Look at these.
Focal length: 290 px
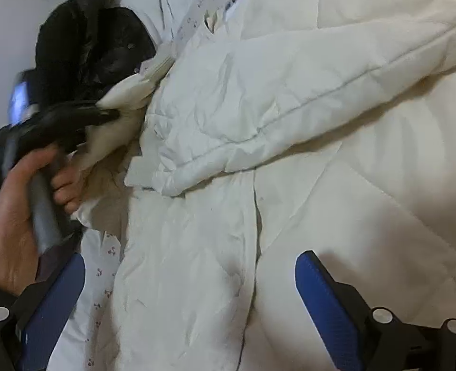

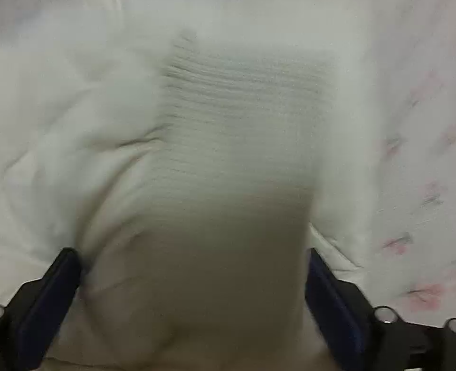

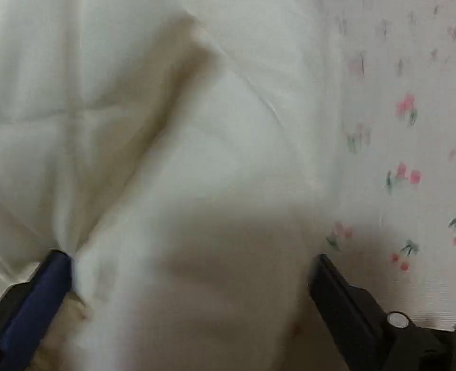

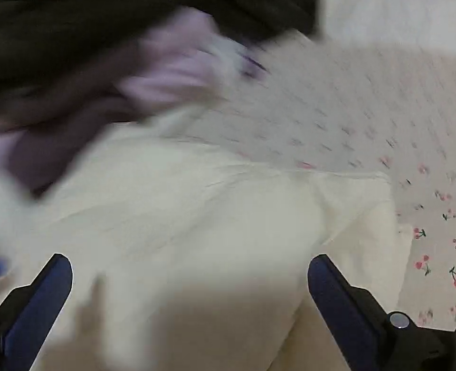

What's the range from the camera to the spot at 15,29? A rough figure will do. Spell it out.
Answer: twenty-one centimetres
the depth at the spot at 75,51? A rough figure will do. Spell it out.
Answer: twenty-five centimetres
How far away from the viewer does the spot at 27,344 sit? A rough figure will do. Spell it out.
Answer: six centimetres
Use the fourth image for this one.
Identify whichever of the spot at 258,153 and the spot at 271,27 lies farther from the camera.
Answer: the spot at 271,27
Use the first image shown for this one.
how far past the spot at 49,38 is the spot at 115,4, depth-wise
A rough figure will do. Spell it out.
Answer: eleven centimetres
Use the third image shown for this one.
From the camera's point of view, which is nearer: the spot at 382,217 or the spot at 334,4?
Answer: the spot at 382,217
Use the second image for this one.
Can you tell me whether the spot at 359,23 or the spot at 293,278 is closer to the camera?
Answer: the spot at 293,278
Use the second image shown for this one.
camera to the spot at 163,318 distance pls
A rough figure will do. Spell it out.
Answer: ten centimetres
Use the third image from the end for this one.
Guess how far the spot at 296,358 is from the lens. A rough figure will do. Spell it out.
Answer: nine centimetres
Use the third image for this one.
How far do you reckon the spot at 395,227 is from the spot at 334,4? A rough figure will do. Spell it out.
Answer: seventeen centimetres
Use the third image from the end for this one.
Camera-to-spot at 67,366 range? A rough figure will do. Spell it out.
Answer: nine centimetres
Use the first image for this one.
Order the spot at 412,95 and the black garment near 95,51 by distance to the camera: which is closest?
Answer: the spot at 412,95
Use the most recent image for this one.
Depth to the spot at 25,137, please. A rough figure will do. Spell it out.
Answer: twenty-eight centimetres
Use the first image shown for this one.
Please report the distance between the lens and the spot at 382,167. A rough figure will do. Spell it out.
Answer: eighteen centimetres
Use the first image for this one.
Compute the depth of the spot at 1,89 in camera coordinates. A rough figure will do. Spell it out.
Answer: seventy-five centimetres
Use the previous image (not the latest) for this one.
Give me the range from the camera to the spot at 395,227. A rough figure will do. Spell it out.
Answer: eleven centimetres
